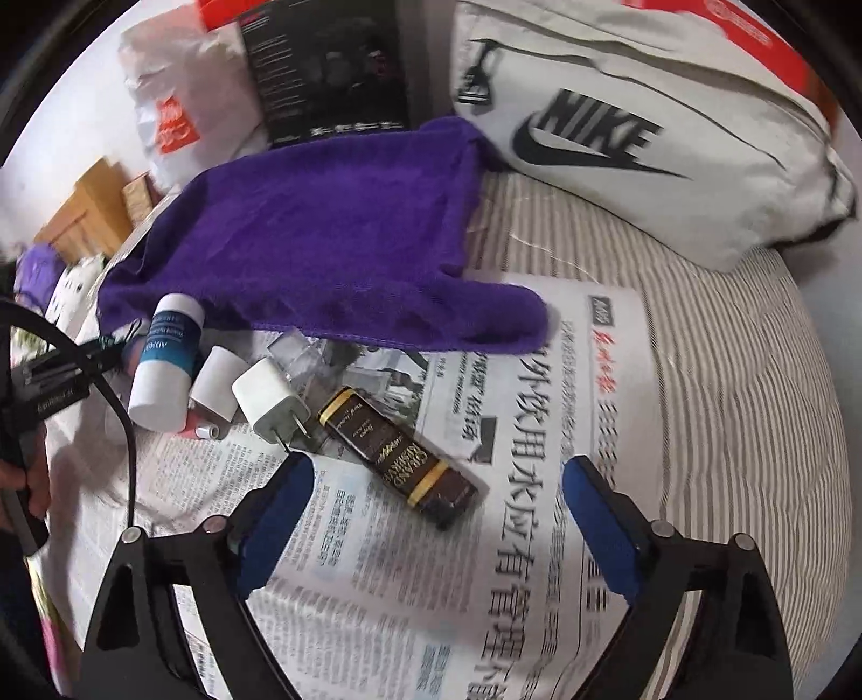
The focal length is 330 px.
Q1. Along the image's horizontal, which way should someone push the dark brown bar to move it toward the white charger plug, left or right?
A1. Left

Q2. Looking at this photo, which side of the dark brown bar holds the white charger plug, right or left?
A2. Left

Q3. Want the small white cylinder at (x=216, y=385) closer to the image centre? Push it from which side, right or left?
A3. Left

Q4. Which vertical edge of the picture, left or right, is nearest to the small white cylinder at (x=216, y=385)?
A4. Left

